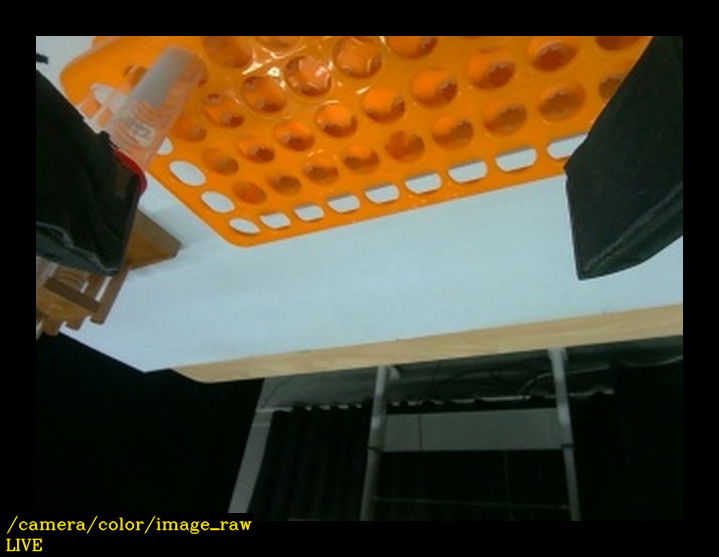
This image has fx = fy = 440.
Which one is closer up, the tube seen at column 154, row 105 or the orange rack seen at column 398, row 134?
The tube

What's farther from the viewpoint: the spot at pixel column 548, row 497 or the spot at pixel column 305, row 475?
The spot at pixel column 305, row 475

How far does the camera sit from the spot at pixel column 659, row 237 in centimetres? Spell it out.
Six centimetres

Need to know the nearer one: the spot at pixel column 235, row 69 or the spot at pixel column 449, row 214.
The spot at pixel column 235, row 69

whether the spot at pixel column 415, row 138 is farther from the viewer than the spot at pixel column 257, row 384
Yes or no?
No

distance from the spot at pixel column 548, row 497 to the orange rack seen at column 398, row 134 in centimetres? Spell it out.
One hundred eighty-nine centimetres

